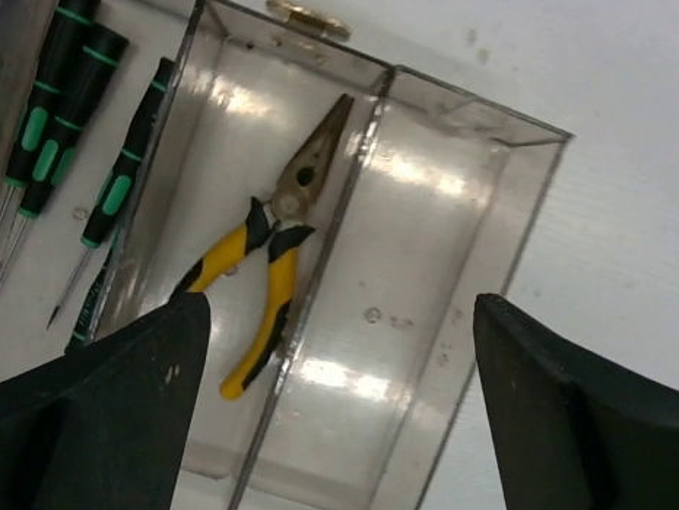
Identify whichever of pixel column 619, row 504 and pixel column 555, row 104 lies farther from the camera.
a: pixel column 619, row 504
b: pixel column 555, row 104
b
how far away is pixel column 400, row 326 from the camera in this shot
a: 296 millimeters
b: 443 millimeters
a
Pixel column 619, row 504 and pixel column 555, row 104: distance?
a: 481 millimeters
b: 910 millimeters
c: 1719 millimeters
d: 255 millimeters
d
